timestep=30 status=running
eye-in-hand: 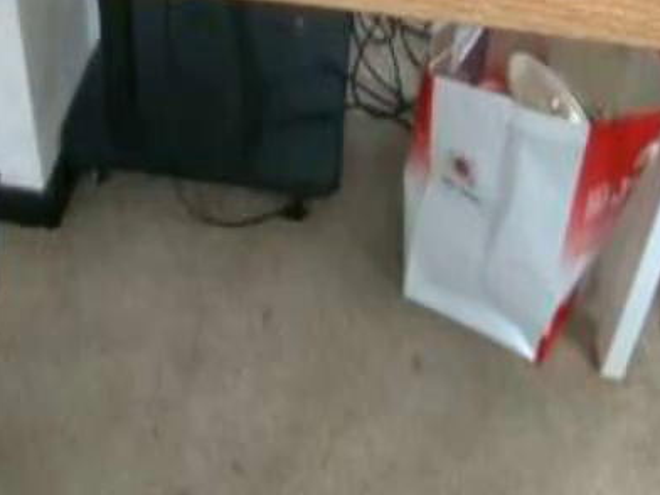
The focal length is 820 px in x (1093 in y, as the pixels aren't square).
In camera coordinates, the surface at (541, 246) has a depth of 110.5cm.
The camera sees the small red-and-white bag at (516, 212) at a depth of 109.9cm.
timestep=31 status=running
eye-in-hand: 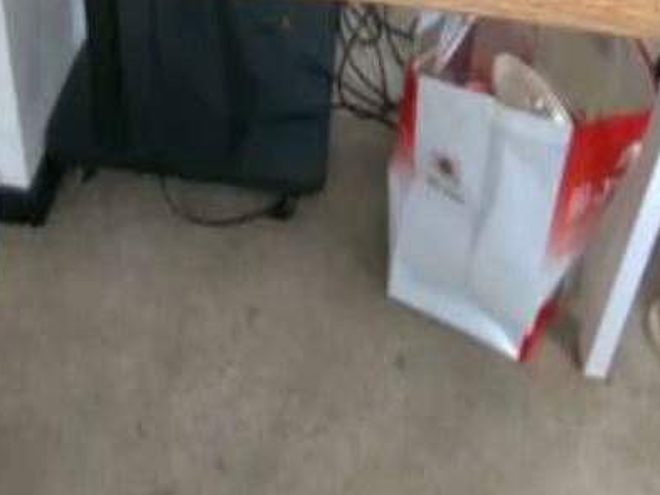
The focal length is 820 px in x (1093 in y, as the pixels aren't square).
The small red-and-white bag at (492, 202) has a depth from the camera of 110.0cm.
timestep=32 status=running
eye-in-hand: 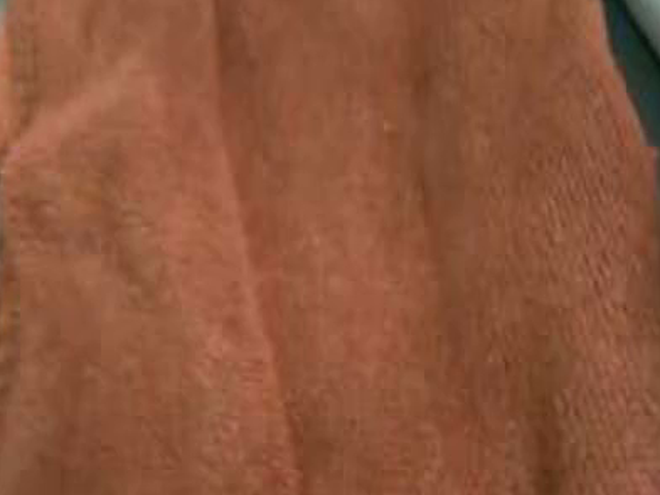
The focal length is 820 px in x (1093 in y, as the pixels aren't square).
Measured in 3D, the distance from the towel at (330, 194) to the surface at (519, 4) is 4.7cm.
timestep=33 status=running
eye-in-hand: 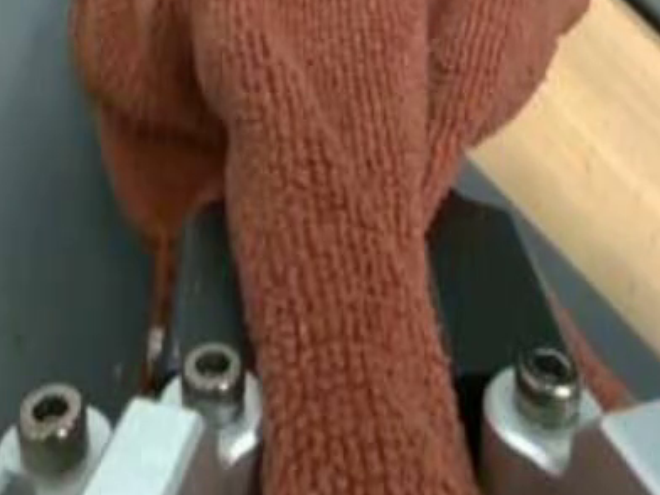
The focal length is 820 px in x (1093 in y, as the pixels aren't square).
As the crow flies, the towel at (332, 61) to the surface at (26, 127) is 12.0cm.
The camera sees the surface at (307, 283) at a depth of 9.7cm.
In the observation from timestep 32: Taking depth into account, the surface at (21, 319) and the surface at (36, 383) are 0.9cm apart.
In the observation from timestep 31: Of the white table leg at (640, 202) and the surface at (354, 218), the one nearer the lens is the white table leg at (640, 202).
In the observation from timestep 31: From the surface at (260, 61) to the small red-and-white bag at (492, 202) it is 47.5cm.
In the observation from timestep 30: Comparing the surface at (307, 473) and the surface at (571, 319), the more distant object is the surface at (571, 319).
